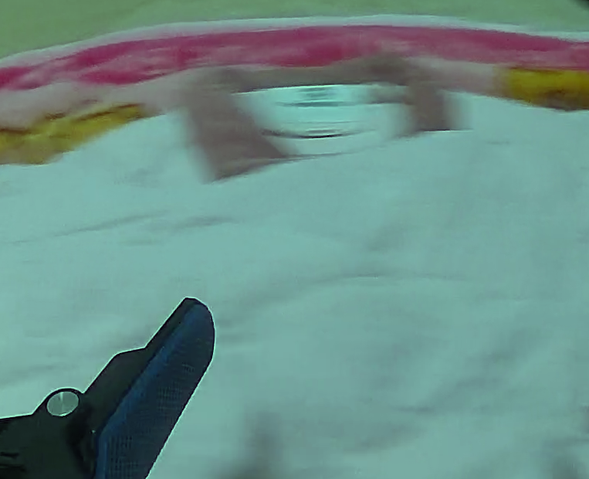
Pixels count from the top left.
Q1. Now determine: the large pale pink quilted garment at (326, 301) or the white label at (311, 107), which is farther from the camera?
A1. white label

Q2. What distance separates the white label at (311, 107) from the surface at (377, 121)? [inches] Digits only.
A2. 2

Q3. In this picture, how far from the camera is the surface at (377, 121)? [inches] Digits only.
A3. 14

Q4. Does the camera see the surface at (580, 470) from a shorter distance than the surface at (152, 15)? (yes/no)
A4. Yes

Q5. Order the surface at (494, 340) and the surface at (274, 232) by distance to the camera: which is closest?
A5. surface at (494, 340)

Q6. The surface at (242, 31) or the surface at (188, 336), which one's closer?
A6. surface at (188, 336)

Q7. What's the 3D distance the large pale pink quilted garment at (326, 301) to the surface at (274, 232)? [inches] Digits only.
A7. 2

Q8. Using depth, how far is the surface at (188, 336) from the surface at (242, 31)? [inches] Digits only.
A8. 20

